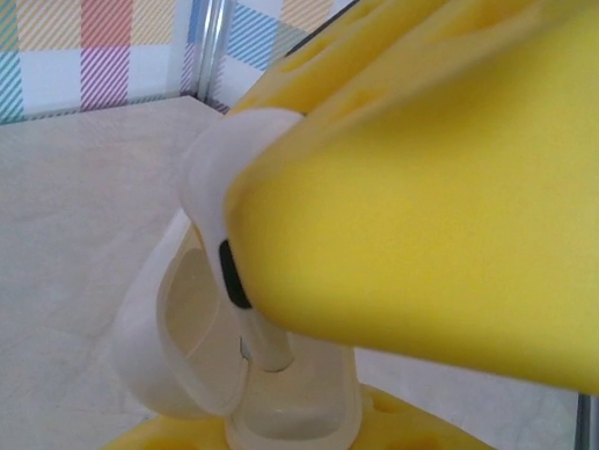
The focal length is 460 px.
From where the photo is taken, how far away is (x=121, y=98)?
2.396 ft

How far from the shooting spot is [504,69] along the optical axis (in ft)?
0.095

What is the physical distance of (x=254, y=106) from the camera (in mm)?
57

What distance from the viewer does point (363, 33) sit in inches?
2.27

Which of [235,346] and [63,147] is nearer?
[235,346]

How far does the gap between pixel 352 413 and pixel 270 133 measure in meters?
0.045

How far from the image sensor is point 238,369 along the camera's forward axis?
7.0cm

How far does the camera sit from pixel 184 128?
0.703m

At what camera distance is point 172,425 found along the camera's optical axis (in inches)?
2.64

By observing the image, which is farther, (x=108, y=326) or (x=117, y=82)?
(x=117, y=82)

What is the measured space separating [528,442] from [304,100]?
0.431 m

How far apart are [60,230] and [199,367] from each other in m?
0.425

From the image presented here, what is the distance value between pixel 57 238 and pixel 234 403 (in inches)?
16.44

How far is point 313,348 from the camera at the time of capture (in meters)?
0.080

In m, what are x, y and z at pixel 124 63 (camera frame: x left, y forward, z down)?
(0.272, 0.707, -0.250)

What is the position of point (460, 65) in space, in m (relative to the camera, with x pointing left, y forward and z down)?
(-0.011, 0.031, -0.010)

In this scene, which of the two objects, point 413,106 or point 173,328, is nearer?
point 413,106

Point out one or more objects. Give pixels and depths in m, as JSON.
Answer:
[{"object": "open white case", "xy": [159, 362], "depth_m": 0.054}]
